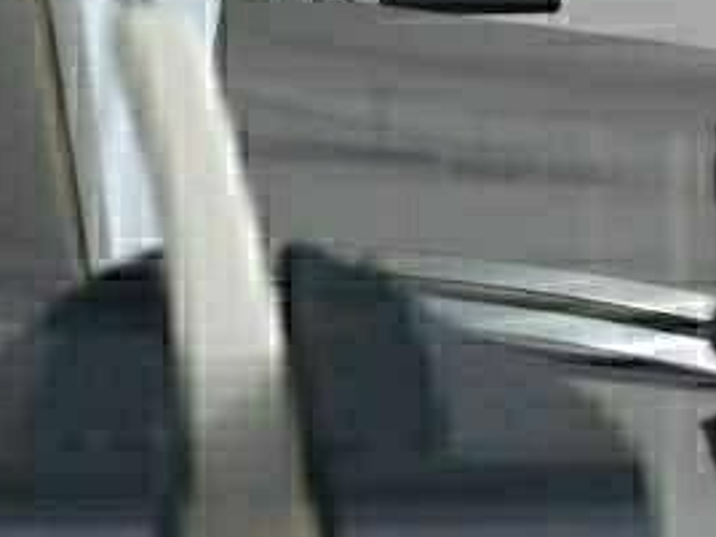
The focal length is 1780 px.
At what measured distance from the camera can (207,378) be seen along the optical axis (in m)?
0.117

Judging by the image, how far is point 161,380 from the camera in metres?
0.107

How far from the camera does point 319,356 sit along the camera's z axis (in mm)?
111

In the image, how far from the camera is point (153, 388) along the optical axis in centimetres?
10.5
